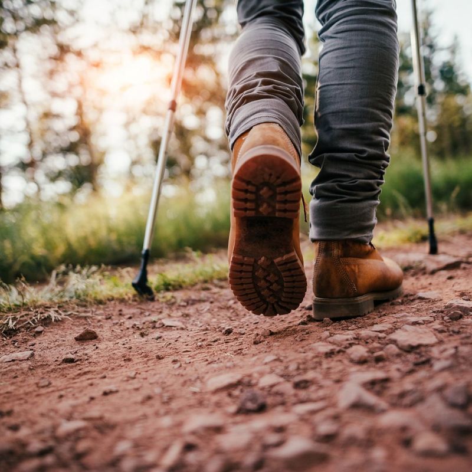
Operator: For this image, determine the depth of the small rock near (413, 337). Use inches. Number only.
Robot: 33.4
Operator: Planning a pinch grasp on the brown leather boot near (266, 222): how wide is it, in inches? Number only.
Robot: 4.1
Operator: How long is the brown leather boot near (266, 222) in actual size, in inches? Number only.
Robot: 11.7
Operator: Can you estimate how far the small rock near (413, 337) is from the brown leather boot near (266, 222), in inches? Number only.
Robot: 10.8
Operator: Give me the range from the camera to the brown leather boot near (266, 222). Use inches. Number only.
Robot: 37.1
